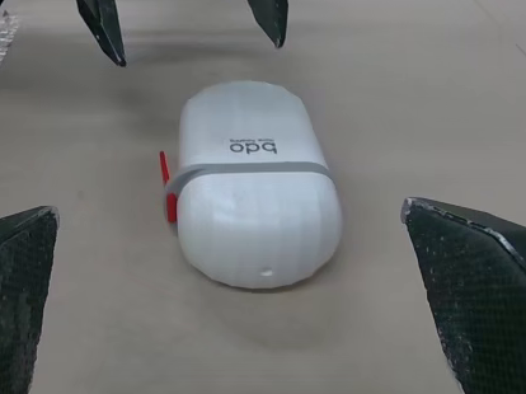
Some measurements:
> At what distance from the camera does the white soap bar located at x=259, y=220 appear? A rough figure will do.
approximately 7 inches
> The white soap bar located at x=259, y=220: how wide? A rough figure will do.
approximately 2 inches
